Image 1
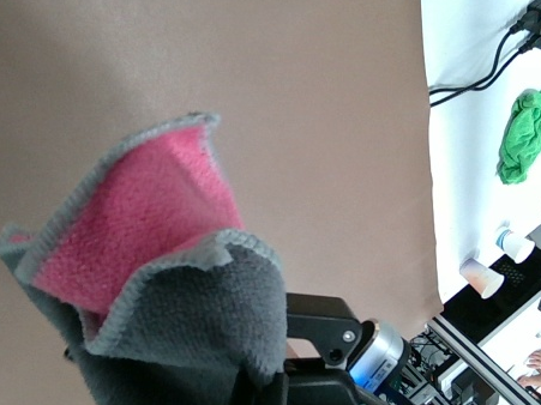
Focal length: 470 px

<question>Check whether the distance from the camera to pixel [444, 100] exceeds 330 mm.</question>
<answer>Yes.</answer>
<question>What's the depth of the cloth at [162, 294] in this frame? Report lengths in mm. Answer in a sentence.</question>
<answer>The camera sees the cloth at [162, 294] at a depth of 138 mm.</answer>
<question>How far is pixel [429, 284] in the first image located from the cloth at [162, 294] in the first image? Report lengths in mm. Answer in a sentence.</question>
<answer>Between pixel [429, 284] in the first image and the cloth at [162, 294] in the first image, the distance is 1030 mm.</answer>
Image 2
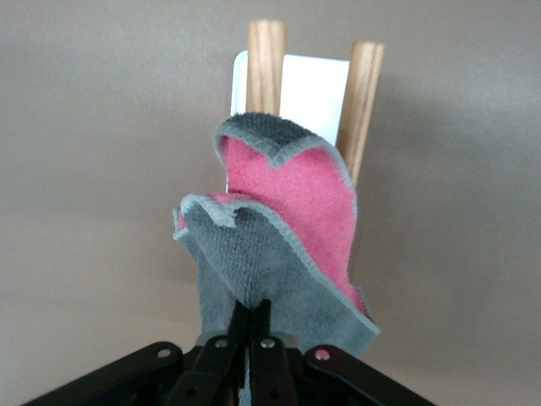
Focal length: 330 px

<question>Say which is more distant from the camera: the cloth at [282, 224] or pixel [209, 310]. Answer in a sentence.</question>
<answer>When the cloth at [282, 224] and pixel [209, 310] are compared by camera distance, the farther is pixel [209, 310].</answer>
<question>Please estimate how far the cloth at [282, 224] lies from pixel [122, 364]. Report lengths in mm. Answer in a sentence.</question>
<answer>The cloth at [282, 224] and pixel [122, 364] sit about 74 mm from each other.</answer>
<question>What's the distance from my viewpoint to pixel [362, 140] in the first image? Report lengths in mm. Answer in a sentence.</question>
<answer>Pixel [362, 140] in the first image sits 691 mm from the camera.</answer>
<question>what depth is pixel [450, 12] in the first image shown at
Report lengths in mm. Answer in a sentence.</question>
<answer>Relative to the camera, pixel [450, 12] in the first image shown sits at a depth of 654 mm.</answer>
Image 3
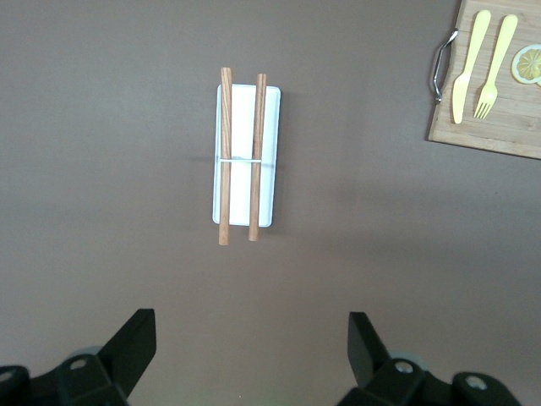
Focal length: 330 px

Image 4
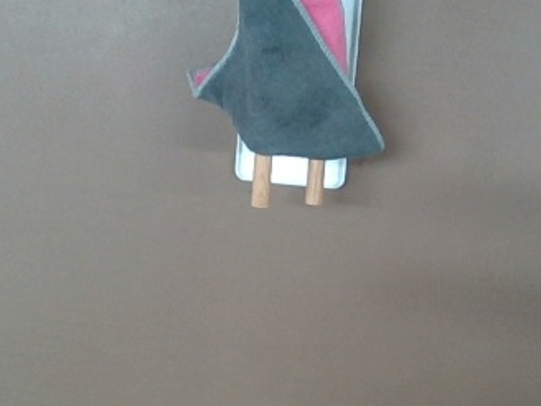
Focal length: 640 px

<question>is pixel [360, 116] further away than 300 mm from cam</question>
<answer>Yes.</answer>
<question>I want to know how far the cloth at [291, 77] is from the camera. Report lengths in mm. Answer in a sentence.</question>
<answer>The range from the camera to the cloth at [291, 77] is 480 mm.</answer>
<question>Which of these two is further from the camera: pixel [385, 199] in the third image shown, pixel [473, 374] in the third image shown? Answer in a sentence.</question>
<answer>Between pixel [385, 199] in the third image shown and pixel [473, 374] in the third image shown, the object deeper in the scene is pixel [385, 199] in the third image shown.</answer>
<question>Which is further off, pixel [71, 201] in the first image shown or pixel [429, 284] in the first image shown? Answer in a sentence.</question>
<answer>From the camera's viewpoint, the farther of pixel [71, 201] in the first image shown and pixel [429, 284] in the first image shown is pixel [429, 284] in the first image shown.</answer>
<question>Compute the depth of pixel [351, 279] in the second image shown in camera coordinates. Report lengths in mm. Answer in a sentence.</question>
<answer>The distance between the lens and pixel [351, 279] in the second image shown is 309 mm.</answer>
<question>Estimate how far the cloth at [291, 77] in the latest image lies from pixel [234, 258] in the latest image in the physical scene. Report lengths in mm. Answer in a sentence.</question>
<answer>Pixel [234, 258] in the latest image and the cloth at [291, 77] in the latest image are 230 mm apart.</answer>
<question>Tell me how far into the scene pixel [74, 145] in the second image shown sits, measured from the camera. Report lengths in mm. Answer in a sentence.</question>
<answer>Pixel [74, 145] in the second image shown is at a depth of 280 mm.</answer>
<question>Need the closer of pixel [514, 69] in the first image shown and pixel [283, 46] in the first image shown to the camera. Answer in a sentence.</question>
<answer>The nearer to the camera, of pixel [514, 69] in the first image shown and pixel [283, 46] in the first image shown, is pixel [283, 46] in the first image shown.</answer>
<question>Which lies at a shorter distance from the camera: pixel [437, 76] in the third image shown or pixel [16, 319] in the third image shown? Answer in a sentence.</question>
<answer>Pixel [437, 76] in the third image shown and pixel [16, 319] in the third image shown differ in depth, and the closer of them is pixel [437, 76] in the third image shown.</answer>
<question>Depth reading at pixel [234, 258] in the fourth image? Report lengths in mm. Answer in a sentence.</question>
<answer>The estimated depth of pixel [234, 258] in the fourth image from the camera is 647 mm.</answer>
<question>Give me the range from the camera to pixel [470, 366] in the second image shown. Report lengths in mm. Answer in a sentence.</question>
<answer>From the look of it, pixel [470, 366] in the second image shown is 334 mm from the camera.</answer>
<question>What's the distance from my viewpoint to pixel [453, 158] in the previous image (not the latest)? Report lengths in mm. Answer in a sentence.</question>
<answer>The scene depth at pixel [453, 158] in the previous image (not the latest) is 570 mm.</answer>
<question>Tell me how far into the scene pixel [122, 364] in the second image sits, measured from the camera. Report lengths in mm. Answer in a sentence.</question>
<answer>The distance between the camera and pixel [122, 364] in the second image comes out to 104 mm.</answer>
